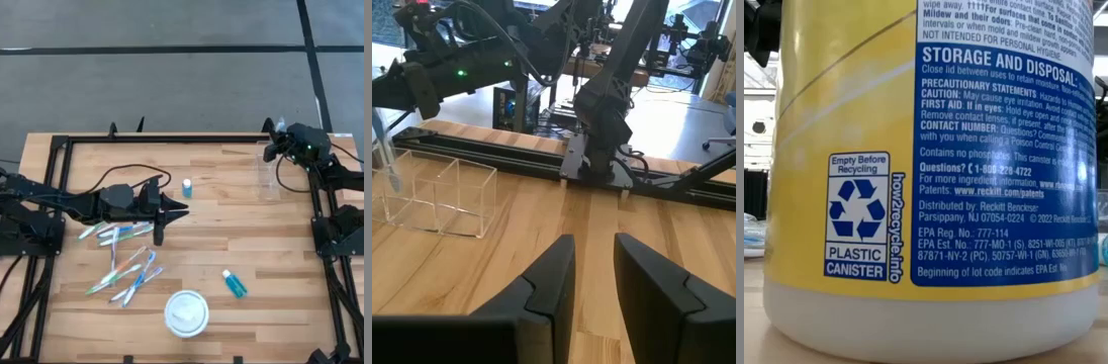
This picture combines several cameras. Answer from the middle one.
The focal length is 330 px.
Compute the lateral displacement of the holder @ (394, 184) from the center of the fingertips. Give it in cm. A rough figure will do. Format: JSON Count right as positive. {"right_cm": -23}
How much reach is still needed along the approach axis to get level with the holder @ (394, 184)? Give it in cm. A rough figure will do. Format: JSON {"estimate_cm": 30}
